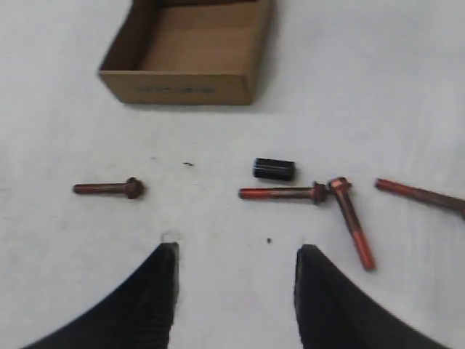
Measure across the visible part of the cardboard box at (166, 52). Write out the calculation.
Physical span: about 15.9 cm
Edge pixels: (107, 52), (264, 52)
Span in the image = 264 - 107 = 157 px
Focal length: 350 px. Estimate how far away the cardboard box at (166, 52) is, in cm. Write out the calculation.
Distance from the camera = focal length * physical span / span in the image = 350 * 15.9 / 157 = 35.4 cm
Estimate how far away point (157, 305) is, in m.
0.073
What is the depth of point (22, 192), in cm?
36.8
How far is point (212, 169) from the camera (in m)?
0.328
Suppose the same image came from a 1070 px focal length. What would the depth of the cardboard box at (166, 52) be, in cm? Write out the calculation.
Distance from the camera = focal length * physical span / span in the image = 1070 * 15.9 / 157 = 108.4 cm
